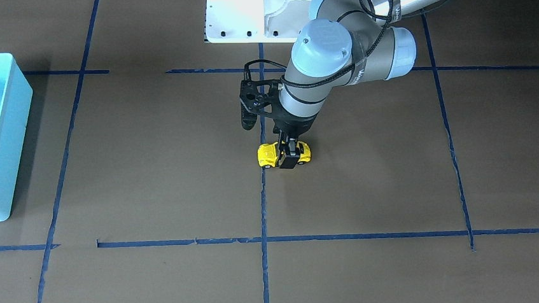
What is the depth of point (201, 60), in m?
1.006
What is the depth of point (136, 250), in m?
0.816
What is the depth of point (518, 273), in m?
0.826
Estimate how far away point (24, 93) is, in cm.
90.6
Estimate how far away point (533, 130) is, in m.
0.964
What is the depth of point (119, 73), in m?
0.972
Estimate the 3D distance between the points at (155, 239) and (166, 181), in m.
0.121
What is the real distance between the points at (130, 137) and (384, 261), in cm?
57.2
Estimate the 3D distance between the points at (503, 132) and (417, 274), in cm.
38.9
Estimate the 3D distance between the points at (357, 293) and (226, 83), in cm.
52.9
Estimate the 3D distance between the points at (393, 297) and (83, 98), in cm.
75.8
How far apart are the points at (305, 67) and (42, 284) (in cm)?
59.8
